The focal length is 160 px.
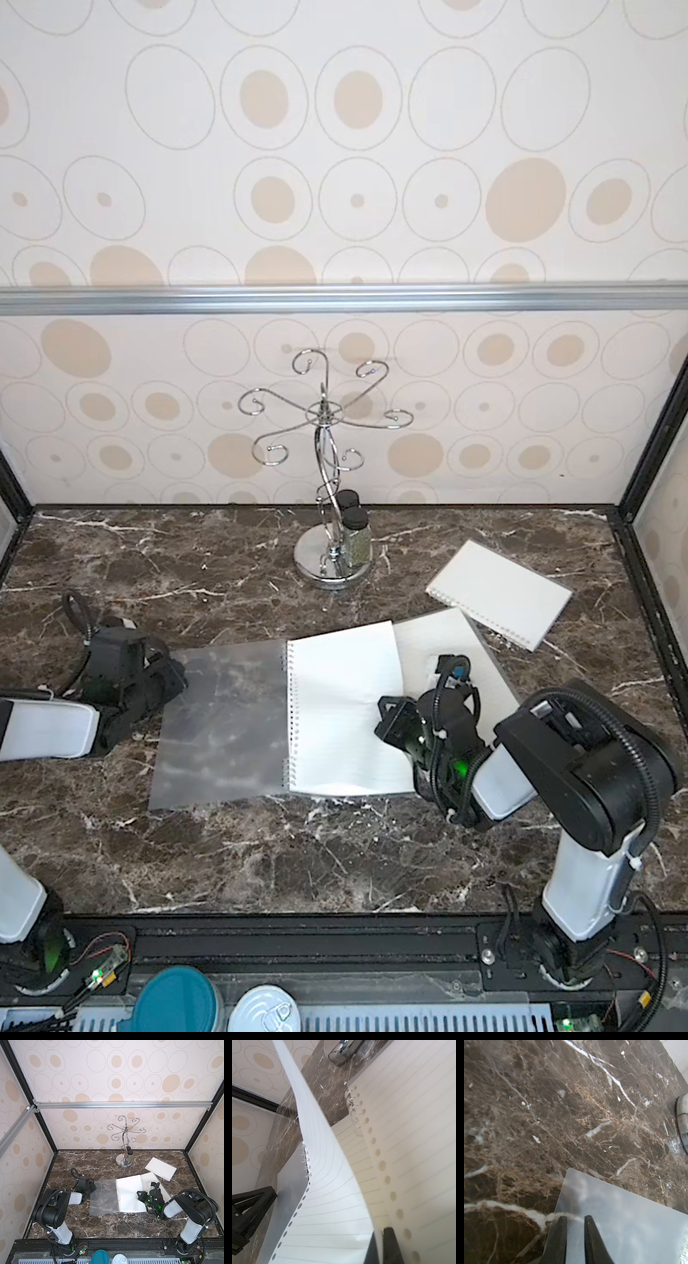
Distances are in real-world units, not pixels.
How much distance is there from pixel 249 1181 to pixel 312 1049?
0.515 meters

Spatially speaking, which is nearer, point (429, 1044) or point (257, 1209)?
point (429, 1044)

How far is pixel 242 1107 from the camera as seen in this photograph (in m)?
0.770

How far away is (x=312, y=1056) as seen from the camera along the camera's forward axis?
0.464 m

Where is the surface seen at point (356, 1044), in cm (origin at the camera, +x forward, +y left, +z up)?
(22.4, -1.9, 14.3)

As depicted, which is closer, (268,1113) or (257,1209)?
(257,1209)

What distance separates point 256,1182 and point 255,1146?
6.63 inches

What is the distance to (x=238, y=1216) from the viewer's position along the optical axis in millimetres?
318

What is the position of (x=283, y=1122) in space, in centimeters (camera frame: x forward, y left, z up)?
(55.2, 17.6, 8.7)

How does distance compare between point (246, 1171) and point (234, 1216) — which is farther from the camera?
point (246, 1171)

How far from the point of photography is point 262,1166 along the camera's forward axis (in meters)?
0.662

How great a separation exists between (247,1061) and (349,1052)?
519 mm

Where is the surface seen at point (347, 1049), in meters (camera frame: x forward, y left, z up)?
(0.234, -0.007, 0.141)

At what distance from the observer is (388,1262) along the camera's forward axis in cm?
6.6

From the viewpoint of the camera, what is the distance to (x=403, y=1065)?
0.411ft

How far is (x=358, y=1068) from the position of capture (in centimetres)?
21.1

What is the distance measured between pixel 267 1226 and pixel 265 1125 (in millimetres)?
526

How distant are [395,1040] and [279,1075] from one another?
59.3cm

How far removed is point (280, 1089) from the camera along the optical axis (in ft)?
2.349

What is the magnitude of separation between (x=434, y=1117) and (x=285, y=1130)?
457 millimetres

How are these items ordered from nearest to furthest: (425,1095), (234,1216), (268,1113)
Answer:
(425,1095) → (234,1216) → (268,1113)

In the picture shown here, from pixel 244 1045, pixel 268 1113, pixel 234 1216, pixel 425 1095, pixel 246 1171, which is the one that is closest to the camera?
pixel 425 1095

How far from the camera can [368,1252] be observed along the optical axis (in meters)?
0.075
